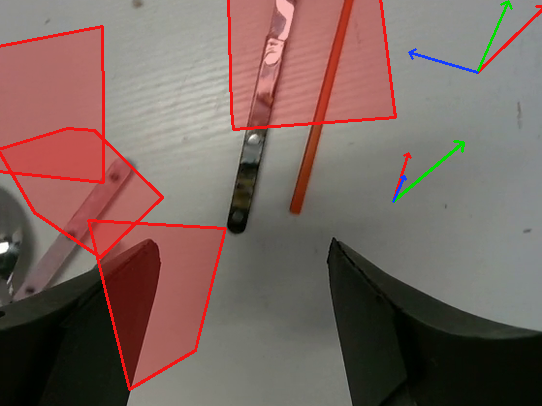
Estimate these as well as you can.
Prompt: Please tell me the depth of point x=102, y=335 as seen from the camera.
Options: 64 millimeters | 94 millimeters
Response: 94 millimeters

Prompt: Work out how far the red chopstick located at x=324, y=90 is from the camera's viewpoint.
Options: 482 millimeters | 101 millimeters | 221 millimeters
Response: 221 millimeters

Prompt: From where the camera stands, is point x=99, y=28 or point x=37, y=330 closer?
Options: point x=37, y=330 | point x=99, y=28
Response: point x=37, y=330

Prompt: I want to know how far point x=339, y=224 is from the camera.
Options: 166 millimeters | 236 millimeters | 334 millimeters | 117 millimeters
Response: 236 millimeters

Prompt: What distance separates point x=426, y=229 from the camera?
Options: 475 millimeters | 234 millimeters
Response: 234 millimeters

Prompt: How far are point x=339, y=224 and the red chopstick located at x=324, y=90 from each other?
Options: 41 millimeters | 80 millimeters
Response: 80 millimeters

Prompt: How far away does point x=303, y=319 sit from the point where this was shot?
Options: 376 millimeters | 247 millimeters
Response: 247 millimeters

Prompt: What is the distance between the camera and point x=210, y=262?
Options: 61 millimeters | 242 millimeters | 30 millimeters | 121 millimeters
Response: 242 millimeters

